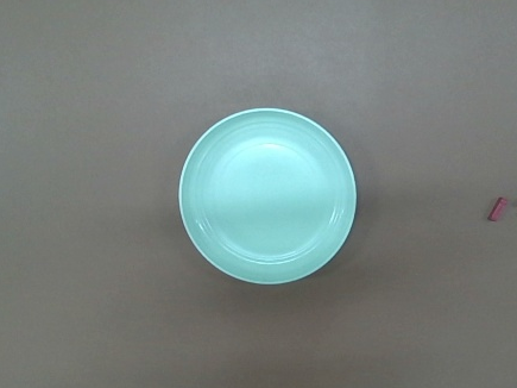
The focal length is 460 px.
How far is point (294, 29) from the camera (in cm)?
49.7
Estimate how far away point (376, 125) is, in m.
0.517
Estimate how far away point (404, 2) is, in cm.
48.8
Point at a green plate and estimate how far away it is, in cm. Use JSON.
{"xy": [269, 196], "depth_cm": 53.4}
